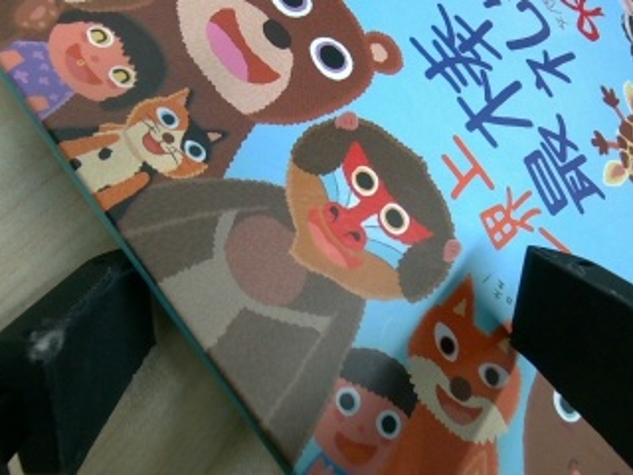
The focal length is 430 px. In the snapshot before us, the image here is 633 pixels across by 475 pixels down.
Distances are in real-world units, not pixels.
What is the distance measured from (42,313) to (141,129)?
0.038 m

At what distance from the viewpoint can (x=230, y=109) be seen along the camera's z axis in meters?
0.089

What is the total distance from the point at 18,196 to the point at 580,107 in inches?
6.79

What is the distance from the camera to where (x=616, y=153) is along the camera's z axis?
150 mm

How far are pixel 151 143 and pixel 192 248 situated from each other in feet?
0.072

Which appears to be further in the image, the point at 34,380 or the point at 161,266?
the point at 161,266

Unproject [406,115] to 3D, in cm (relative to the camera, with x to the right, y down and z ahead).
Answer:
(2.2, -3.0, 10.6)

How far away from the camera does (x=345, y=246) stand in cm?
8.9

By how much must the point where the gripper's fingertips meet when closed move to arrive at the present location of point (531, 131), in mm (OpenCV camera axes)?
(58, -38, 13)

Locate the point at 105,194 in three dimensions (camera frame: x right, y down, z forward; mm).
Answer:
(-38, -8, 75)

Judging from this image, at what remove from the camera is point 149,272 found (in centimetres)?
7.4

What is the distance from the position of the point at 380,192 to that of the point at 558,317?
4.2 centimetres

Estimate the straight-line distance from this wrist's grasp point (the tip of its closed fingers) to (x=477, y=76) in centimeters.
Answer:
6.9

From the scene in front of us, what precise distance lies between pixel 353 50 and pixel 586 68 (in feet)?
0.338

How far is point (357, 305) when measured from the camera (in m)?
0.087

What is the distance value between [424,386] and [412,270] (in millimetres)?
24

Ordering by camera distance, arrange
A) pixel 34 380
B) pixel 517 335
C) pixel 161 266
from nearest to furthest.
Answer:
pixel 34 380 → pixel 161 266 → pixel 517 335

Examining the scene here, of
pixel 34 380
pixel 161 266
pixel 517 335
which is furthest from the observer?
pixel 517 335

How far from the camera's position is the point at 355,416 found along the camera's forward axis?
0.263 ft

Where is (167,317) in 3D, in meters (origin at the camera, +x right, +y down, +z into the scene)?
(-0.037, 0.020, 0.104)

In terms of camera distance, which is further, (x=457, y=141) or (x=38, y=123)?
(x=457, y=141)

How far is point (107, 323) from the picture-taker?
69 millimetres

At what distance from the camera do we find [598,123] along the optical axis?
0.496ft

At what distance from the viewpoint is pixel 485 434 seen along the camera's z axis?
90 millimetres

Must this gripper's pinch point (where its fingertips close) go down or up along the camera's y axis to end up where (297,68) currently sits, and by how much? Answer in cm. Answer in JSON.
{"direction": "up", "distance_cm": 4.6}

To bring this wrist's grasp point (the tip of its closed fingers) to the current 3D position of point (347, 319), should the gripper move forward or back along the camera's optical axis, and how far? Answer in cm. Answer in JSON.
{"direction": "back", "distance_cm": 2.9}
